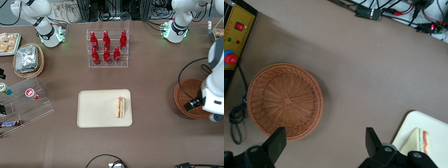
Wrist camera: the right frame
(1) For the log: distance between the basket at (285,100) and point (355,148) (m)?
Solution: approximately 0.341 metres
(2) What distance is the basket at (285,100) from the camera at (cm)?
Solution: approximately 53.6 centimetres
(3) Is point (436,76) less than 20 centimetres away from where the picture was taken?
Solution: no
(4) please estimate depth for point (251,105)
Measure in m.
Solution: approximately 0.515 metres
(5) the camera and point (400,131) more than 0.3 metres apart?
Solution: yes
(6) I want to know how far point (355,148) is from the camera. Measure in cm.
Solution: approximately 54.8 centimetres
